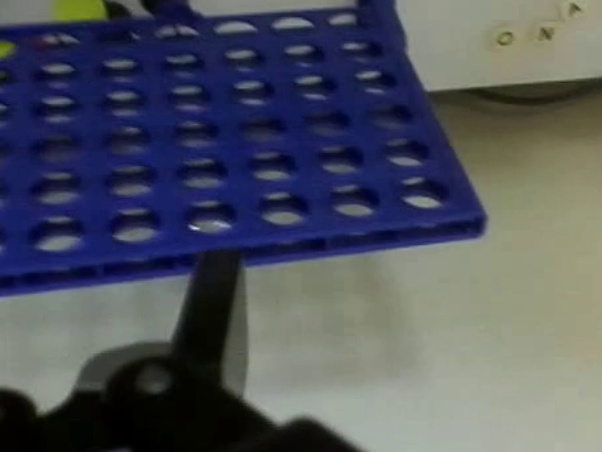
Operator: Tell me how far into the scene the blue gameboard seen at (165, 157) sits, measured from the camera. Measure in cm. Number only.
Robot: 46.8
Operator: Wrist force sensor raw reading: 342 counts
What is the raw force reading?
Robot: The raw force reading is 342 counts.
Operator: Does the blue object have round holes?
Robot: Yes, it has rows of round holes.
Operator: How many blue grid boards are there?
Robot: Just one.
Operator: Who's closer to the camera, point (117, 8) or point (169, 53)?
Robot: point (169, 53)
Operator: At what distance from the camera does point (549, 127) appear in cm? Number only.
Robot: 76.5
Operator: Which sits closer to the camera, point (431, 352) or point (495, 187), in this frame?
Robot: point (431, 352)
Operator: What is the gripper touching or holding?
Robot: The gripper appears to be at the edge of the blue grid board with holes.
